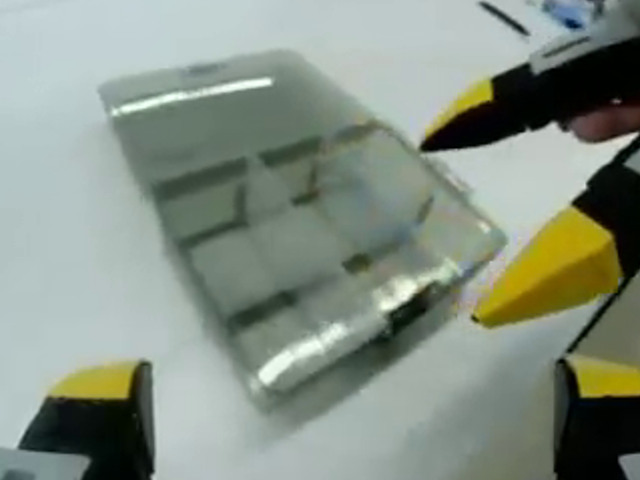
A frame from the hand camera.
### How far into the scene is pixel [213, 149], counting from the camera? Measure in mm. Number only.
258

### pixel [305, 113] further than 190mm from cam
Yes

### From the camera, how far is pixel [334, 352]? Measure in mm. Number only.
175

